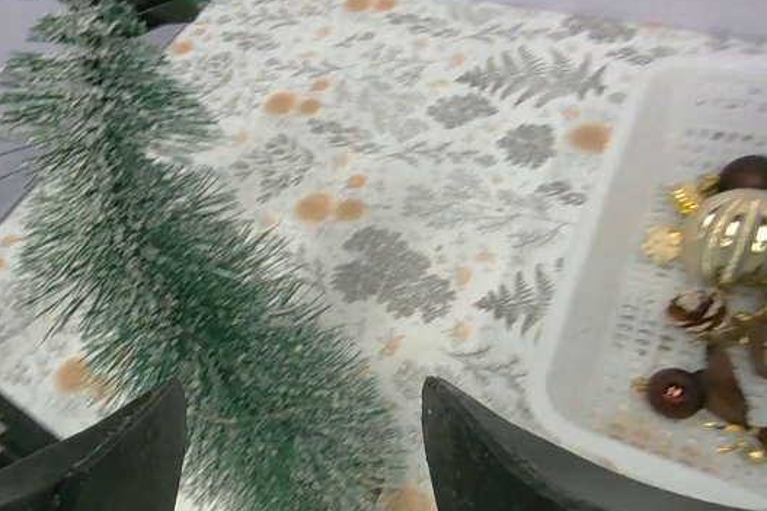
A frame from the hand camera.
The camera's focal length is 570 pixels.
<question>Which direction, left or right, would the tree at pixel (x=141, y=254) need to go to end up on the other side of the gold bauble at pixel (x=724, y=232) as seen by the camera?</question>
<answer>Right</answer>
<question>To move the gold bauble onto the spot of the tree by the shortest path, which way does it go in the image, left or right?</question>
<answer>Left</answer>
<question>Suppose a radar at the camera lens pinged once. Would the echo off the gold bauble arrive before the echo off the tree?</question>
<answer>No</answer>
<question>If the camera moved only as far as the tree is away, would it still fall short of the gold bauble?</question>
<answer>Yes</answer>
